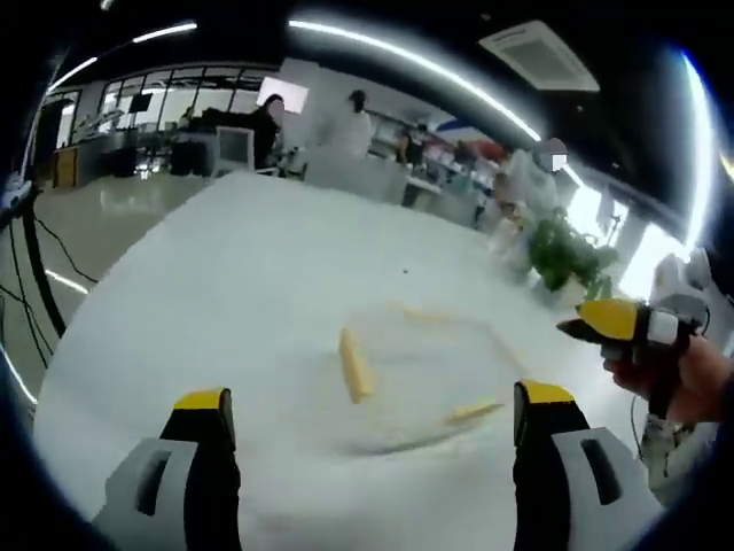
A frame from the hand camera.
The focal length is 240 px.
(1) How far is the spot at (241,321) from me, looking through this camera? Use inches.
Solution: about 9.4 inches
(2) Give me the difference in range between the spot at (557,245) and the spot at (415,425), the first being farther. Use inches.
Solution: about 15.0 inches
(3) what depth is the spot at (274,287) at
Use inches.
Solution: about 12.1 inches
(4) Tell me the depth offset from the spot at (408,418) to the spot at (412,96). Use inches.
Solution: about 150.2 inches
(5) What is the depth value of the spot at (248,92)? Use inches.
Solution: about 135.6 inches
(6) Report the point-to-point distance between the spot at (557,245) and the spot at (248,92). Use inches.
Solution: about 221.7 inches
